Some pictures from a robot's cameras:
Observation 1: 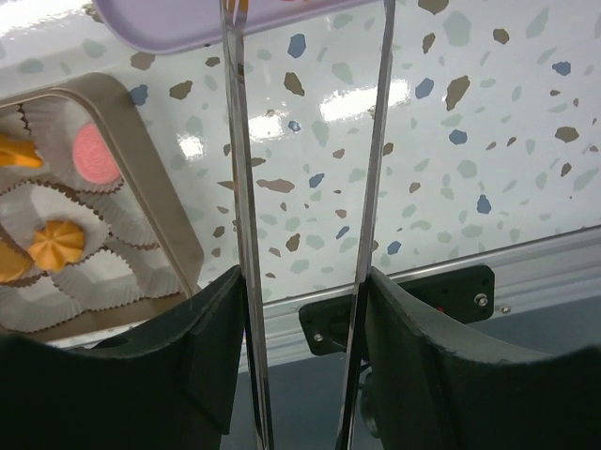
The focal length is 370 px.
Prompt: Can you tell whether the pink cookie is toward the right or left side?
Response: left

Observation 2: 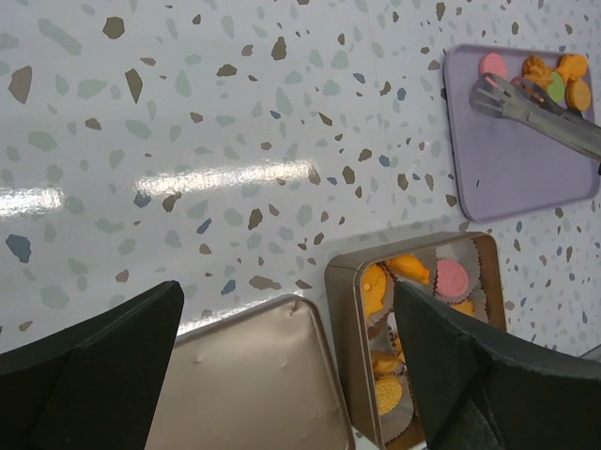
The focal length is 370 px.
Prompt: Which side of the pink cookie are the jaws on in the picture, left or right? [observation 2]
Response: left

